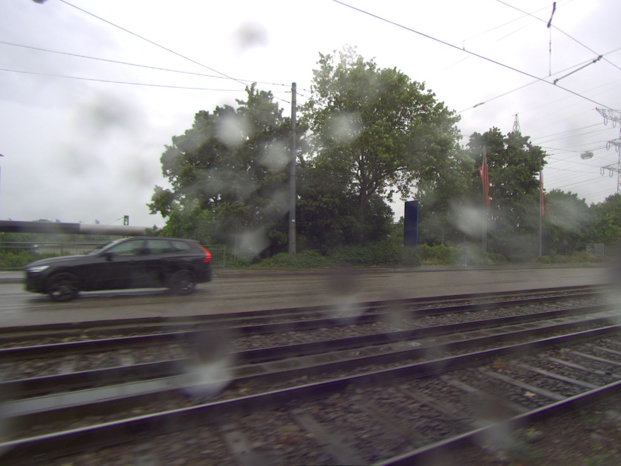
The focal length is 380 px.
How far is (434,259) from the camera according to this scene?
29.3 meters

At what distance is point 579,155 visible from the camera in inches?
927

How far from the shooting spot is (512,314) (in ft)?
29.7

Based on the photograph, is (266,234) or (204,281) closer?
(204,281)

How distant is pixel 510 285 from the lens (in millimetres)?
14049

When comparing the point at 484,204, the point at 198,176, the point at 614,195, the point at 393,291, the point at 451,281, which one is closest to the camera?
the point at 393,291

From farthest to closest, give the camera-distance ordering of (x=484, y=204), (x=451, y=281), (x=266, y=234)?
1. (x=484, y=204)
2. (x=266, y=234)
3. (x=451, y=281)

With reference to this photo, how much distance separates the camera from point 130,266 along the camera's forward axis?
1061 centimetres

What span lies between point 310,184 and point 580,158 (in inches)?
690

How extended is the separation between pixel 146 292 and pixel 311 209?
13.6 meters

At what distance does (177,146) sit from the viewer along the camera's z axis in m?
27.7

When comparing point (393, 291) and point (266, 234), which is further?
point (266, 234)

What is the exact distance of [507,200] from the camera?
38.5m

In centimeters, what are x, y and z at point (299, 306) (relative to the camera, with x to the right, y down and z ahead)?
(-23, 153, 823)

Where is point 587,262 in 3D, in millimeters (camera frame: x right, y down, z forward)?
(24790, 2552, 32792)

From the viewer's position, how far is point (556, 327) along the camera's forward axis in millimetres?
7038

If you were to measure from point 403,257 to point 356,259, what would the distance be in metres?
4.13

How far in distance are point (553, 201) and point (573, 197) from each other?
2954mm

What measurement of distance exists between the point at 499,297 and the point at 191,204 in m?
15.8

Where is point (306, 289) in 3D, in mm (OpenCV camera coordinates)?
(-128, 1785, 12655)

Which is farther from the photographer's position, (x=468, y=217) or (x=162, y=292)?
(x=468, y=217)

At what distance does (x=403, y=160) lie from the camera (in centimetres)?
2315

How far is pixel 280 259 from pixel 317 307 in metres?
14.8
